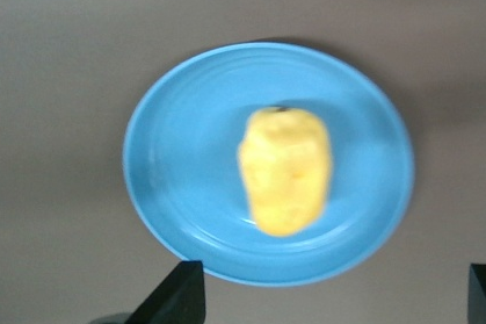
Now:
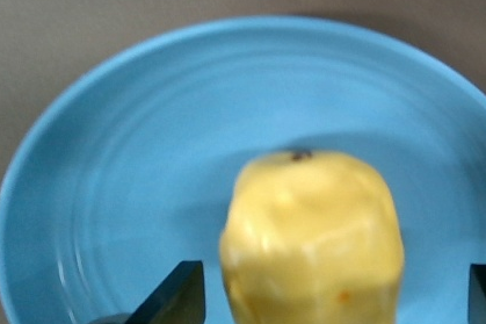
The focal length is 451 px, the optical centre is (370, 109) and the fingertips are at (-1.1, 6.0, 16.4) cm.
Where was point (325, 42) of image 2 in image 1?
[298, 54]
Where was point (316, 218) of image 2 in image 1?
[288, 138]
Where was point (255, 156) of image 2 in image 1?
[260, 107]
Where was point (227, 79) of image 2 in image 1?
[245, 68]
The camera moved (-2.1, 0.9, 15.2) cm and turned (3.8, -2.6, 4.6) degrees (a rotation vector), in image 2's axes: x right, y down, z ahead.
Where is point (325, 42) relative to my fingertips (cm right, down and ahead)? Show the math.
Same point in image 1: (298, 54)
Lens distortion: small
Without the rotation = (298, 54) rotated by (-3.8, 2.6, -4.6) degrees = (316, 89)
Disparity in y = 89 − 42 = 47 px
Pixels from centre = 89 − 109 = -20 px
Depth = (focal length × move down − pixels from centre × move ahead) / disparity = (451 × 0.9 − (-20) × 15.2) / 47 = (405.9 − (-304)) / 47 = 709.9 / 47 = 15.1 cm
Right of the camera = (x − centre x) × depth / focal length = (325 − 370) × 15.1 / 451 = -1.5 cm
Down from the camera = (y − centre y) × depth / focal length = (42 − 109) × 15.1 / 451 = -2.2 cm
Offset = (right, down, depth) − fingertips = (-1.5, -2.2, 15.1) − (-1.1, 6.0, 16.4) = (-0.4, -8.2, -1.3) cm
Would the fingertips close on that exact spot? no
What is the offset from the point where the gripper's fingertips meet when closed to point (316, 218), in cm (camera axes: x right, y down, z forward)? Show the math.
Same point in image 1: (288, 138)
Lens distortion: small
Without the rotation = (288, 138) rotated by (-3.8, 2.6, -4.6) degrees = (312, 174)
Disparity in y = 174 − 218 = -44 px
Pixels from centre = 174 − 109 = 65 px
Depth = (focal length × move down − pixels from centre × move ahead) / disparity = (451 × 0.9 − 65 × 15.2) / (-44) = (405.9 − 988) / (-44) = -582.1 / (-44) = 13.2 cm
Right of the camera = (x − centre x) × depth / focal length = (316 − 370) × 13.2 / 451 = -1.6 cm
Down from the camera = (y − centre y) × depth / focal length = (218 − 109) × 13.2 / 451 = 3.2 cm
Offset = (right, down, depth) − fingertips = (-1.6, 3.2, 13.2) − (-1.1, 6.0, 16.4) = (-0.5, -2.8, -3.2) cm
Would the fingertips close on that exact spot? no
